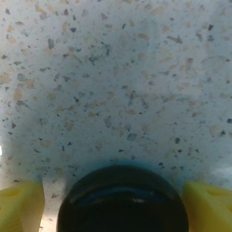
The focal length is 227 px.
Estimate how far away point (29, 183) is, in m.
0.087
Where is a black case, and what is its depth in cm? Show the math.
Position in the image: (122, 207)
Endpoints: (61, 205), (183, 205)
Span in pixels = 183 - 61 = 122 px
True span ~ 4.4 cm
Distance from the camera = focal length * true span / span in pixels = 227 * 4.4 / 122 = 8.2 cm
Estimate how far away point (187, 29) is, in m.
0.075
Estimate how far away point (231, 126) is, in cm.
8.6
